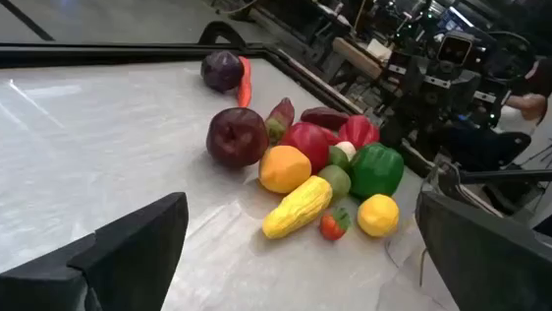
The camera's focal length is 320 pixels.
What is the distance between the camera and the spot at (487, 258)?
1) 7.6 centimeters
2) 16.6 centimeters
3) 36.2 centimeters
1)
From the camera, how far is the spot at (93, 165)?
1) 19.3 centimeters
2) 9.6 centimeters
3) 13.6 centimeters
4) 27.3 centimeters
4)
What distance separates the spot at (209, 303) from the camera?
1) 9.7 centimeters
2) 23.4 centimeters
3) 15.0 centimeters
2)
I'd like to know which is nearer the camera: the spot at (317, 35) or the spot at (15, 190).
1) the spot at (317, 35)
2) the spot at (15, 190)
2)
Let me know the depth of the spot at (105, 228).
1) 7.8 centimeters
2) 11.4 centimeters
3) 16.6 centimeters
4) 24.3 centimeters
1)
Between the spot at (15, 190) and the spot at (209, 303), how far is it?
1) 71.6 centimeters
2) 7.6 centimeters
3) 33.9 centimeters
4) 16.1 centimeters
4)
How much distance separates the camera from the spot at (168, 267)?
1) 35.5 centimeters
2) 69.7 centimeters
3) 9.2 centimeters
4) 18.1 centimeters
3)
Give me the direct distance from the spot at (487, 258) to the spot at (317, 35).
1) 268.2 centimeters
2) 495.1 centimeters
2)
